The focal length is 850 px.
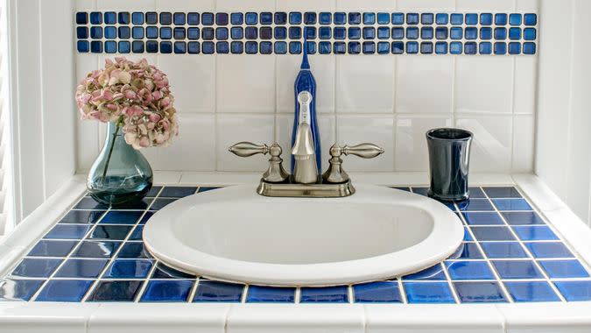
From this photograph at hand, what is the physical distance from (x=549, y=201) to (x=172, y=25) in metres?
0.86

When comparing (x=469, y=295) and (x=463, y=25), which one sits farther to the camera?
(x=463, y=25)

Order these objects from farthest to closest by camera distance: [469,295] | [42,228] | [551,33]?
1. [551,33]
2. [42,228]
3. [469,295]

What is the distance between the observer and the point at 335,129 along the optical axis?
6.05 feet

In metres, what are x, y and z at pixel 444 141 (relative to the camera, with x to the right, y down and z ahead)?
(0.28, -0.05, 1.62)

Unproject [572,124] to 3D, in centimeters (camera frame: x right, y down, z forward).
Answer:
(57, -9, 176)

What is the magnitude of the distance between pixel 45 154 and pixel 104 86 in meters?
0.39

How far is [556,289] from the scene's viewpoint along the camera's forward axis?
121 cm

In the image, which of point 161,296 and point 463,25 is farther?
point 463,25

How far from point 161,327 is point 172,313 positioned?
0.02m

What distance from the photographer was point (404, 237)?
1.57 m

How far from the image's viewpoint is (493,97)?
6.01 ft

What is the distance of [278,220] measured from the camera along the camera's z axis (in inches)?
63.7

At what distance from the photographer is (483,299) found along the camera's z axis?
3.85 ft

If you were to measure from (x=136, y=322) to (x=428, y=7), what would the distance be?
1004mm

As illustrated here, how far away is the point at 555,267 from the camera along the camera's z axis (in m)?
1.30

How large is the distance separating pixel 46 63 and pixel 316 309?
0.98 meters

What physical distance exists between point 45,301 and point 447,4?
1.06 metres

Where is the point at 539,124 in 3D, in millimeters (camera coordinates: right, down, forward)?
(525, -89, 1828)

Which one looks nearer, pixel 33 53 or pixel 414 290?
pixel 414 290

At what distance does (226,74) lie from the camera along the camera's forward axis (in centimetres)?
183

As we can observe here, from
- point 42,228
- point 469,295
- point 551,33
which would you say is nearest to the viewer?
point 469,295

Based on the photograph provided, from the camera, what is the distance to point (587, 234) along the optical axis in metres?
1.44
